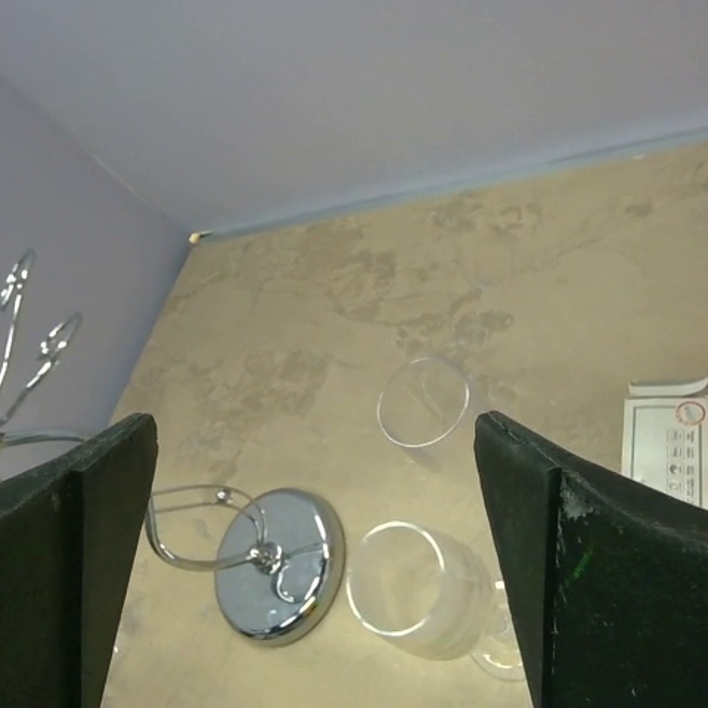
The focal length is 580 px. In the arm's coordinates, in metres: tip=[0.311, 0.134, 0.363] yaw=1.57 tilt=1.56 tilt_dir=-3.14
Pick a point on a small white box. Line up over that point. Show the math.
Small white box: pixel (668, 446)
Where the gripper would land: (623, 657)
Offset right in the image ≈ 0.074 m
Offset up in the image ≈ 0.115 m
Image right, in the arm's axes = (cos(yaw), sin(yaw)) = (cos(1.57), sin(1.57)) = (0.001, 1.000)
Image up, in the arm's axes = (-sin(yaw), cos(yaw)) = (-1.000, 0.001)
Move = offset right × image right + offset up × image up = 0.074 × (0.001, 1.000) + 0.115 × (-1.000, 0.001) = (-0.115, 0.074) m
Target = tip + move = (0.311, 0.134) + (-0.115, 0.074) = (0.196, 0.208) m
Length of the move = √((-0.115)² + 0.074²) = 0.137 m
Lined up to begin with (within 0.02 m)? 0.137 ≥ 0.02, so no
